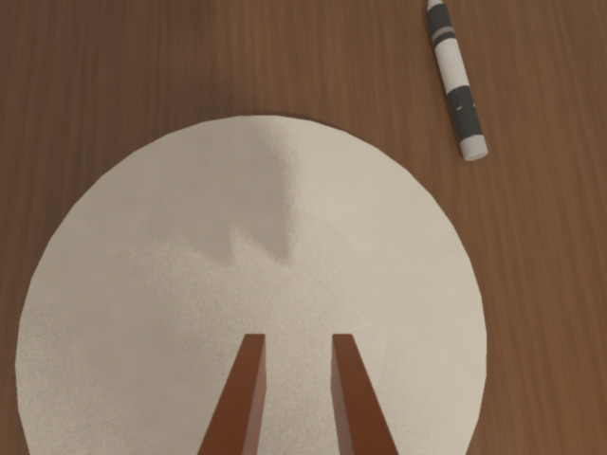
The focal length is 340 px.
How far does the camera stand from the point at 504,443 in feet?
0.62

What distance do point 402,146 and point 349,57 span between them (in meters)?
0.07

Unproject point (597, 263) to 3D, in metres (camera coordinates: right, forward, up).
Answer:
(0.189, 0.215, -0.023)

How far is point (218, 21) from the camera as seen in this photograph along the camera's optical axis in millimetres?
228

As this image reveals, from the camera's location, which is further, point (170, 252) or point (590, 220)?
point (590, 220)

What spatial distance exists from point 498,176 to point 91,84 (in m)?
0.27

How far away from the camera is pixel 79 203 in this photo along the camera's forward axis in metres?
0.18

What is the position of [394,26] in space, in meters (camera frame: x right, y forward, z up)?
(0.064, 0.238, 0.143)

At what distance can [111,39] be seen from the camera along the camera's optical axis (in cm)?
22.0

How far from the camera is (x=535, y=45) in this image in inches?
9.56

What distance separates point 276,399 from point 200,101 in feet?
0.61

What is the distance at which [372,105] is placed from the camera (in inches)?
8.84

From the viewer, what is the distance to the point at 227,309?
0.19 meters

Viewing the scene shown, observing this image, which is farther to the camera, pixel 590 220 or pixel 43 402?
pixel 590 220

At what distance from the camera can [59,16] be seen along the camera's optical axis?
221 millimetres

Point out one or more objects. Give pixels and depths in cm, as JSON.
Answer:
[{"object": "marker", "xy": [455, 81], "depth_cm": 21.8}, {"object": "plate", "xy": [235, 267], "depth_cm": 19.4}]

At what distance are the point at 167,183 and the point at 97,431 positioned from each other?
13.2 cm

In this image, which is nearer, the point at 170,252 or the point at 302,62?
the point at 170,252
